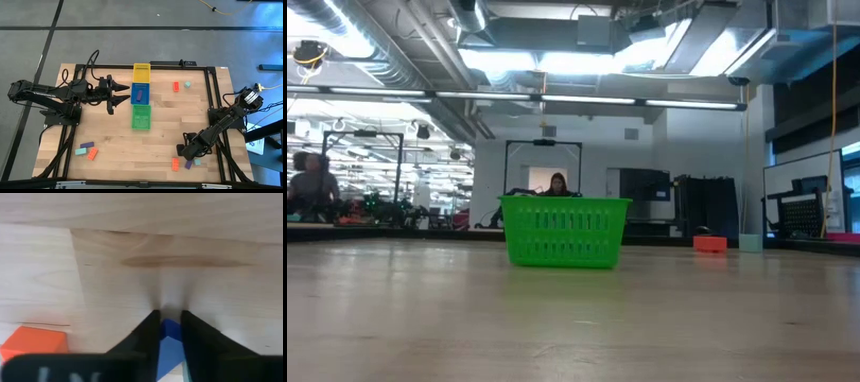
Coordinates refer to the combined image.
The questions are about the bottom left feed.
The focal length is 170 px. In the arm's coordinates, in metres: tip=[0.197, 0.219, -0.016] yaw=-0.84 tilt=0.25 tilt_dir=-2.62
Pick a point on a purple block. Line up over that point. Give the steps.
Purple block: at (169, 330)
Going straight down, the gripper lands at: (171, 314)
Gap right in the image ≈ -0.002 m
Gap up in the image ≈ 0.001 m
Image right, in the arm's axes = (cos(yaw), sin(yaw)) = (cos(-0.84), sin(-0.84)) = (0.667, -0.745)
Image up, in the arm's axes = (-sin(yaw), cos(yaw)) = (0.745, 0.667)
Move = gap right × image right + gap up × image up = -0.002 × (0.667, -0.745) + 0.001 × (0.745, 0.667) = (-0.001, 0.002) m
Goal = tip + move = (0.197, 0.219) + (-0.001, 0.002) = (0.196, 0.221) m
Distance to move = √((-0.001)² + 0.002²) = 0.002 m
Lined up before moving (within 0.02 m)? 0.002 < 0.02, so yes
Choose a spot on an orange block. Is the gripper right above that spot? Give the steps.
Orange block: at (33, 342)
Going straight down, the gripper lands at: (171, 314)
Gap right in the image ≈ -0.088 m
Gap up in the image ≈ -0.013 m
Image right, in the arm's axes = (cos(yaw), sin(yaw)) = (cos(-0.84), sin(-0.84)) = (0.667, -0.745)
Image up, in the arm's axes = (-sin(yaw), cos(yaw)) = (0.745, 0.667)
Move = gap right × image right + gap up × image up = -0.088 × (0.667, -0.745) + (-0.013) × (0.745, 0.667) = (-0.068, 0.057) m
Goal = tip + move = (0.197, 0.219) + (-0.068, 0.057) = (0.129, 0.276) m
Distance to move = √((-0.068)² + 0.057²) = 0.089 m
Lined up (within 0.02 m)? 0.089 ≥ 0.02, so no
